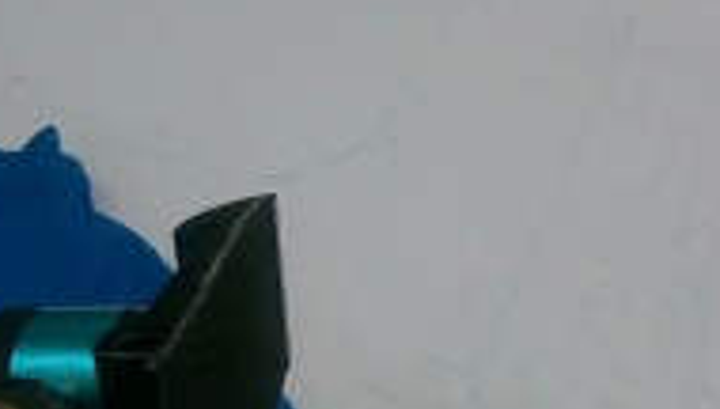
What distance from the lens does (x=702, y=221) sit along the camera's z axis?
0.252 meters

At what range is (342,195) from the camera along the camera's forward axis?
279mm

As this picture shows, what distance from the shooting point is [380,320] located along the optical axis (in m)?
0.236

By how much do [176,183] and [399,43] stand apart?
4.43 inches

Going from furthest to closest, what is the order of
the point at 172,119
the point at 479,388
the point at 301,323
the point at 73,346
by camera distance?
the point at 172,119
the point at 301,323
the point at 479,388
the point at 73,346

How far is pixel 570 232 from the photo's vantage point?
0.254m

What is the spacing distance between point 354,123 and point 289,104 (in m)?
0.028

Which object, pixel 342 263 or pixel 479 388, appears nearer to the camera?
pixel 479 388

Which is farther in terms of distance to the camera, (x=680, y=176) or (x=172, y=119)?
(x=172, y=119)

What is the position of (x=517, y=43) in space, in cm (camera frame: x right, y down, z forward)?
(6.5, -6.6, 33.8)

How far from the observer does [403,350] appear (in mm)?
228

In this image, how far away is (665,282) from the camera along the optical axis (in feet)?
0.773

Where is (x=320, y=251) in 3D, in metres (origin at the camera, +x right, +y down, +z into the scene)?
(-0.012, 0.015, 0.260)

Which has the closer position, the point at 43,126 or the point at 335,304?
the point at 335,304

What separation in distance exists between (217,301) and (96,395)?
1.5 centimetres

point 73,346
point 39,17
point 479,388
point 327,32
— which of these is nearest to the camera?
point 73,346

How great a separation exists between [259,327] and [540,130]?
0.214 metres

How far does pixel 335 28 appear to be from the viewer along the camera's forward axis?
0.358m

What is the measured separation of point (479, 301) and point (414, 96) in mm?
106

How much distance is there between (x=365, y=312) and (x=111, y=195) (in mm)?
105

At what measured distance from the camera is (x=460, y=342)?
0.227 metres

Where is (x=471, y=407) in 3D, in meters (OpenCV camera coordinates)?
(0.029, 0.053, 0.211)

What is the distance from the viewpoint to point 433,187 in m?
0.277
